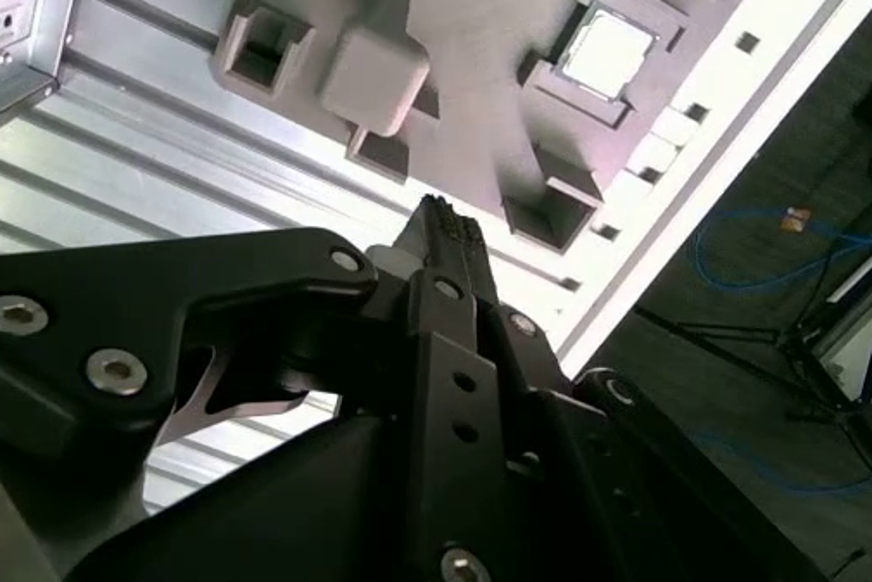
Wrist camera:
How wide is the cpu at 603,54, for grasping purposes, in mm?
36 mm
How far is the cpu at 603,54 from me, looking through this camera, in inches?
12.8 in
